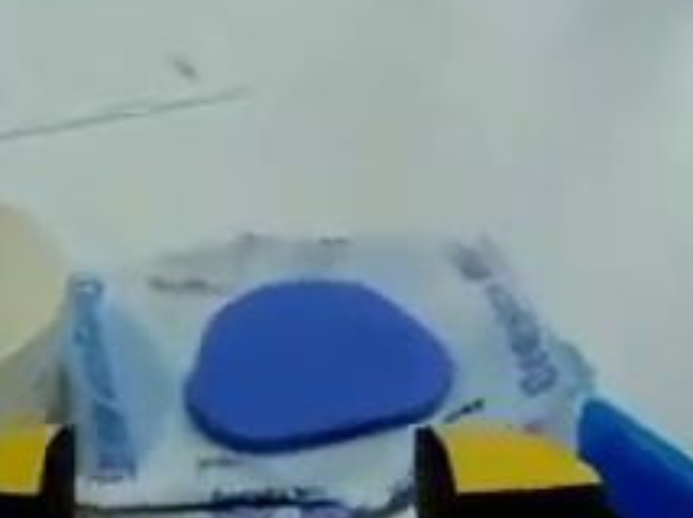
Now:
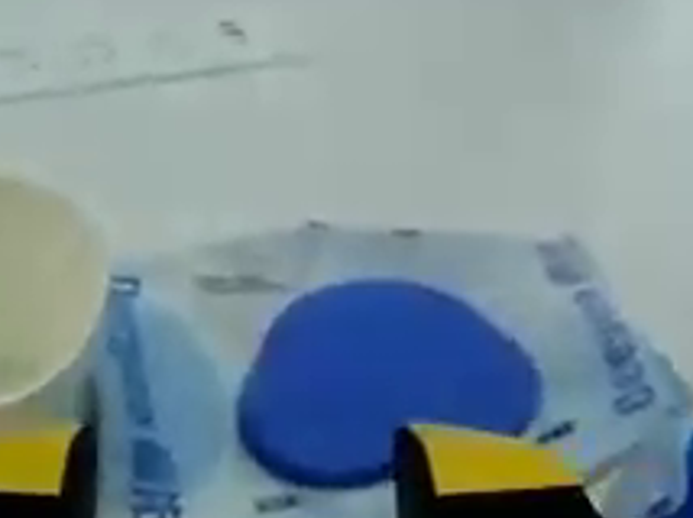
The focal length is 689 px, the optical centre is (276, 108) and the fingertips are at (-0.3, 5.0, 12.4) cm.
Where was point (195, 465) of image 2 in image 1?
[147, 430]
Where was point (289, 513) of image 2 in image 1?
[226, 470]
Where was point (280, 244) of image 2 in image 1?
[218, 252]
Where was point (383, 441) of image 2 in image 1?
[308, 413]
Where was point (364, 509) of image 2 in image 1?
[291, 470]
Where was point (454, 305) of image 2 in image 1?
[376, 300]
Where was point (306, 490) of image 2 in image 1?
[243, 454]
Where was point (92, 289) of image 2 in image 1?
[56, 280]
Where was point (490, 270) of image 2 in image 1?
[408, 269]
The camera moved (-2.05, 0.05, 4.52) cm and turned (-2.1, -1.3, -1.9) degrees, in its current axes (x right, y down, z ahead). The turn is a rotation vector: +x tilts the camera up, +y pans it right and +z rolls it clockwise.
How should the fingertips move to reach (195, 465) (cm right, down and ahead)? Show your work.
Match in image 1: (147, 430)
Lens distortion: noticeable, but triangulation still works here
With the camera's turn undone = (147, 430) rotated by (2.1, 1.3, 1.9) degrees = (155, 394)
Shift in y = 394 − 465 = -71 px
Pixels from centre = 394 − 108 = 286 px
Depth = (focal length × move down − pixels from centre × move ahead) ÷ shift = (689 × 0.05 − 286 × 4.52) ÷ (-71) = (34.45 − 1292.72) ÷ (-71) = -1258.27 ÷ (-71) = 17.7 cm
Right of the camera ≈ -2.3 cm
Down from the camera ≈ 10.2 cm
Offset = (right, down, depth) − fingertips = (-2.3, 10.2, 17.7) − (-0.3, 5.0, 12.4) = (-2.0, 5.2, 5.3) cm
Between the fingers? no
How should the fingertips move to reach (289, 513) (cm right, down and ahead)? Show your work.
Match in image 1: (226, 470)
Lens distortion: too large to triangulate
Depth ≈ 17.4 cm
Right of the camera ≈ 0.4 cm
Down from the camera ≈ 11.7 cm
Offset = (right, down, depth) − fingertips = (0.4, 11.7, 17.4) − (-0.3, 5.0, 12.4) = (0.7, 6.7, 5.0) cm
Between the fingers? no
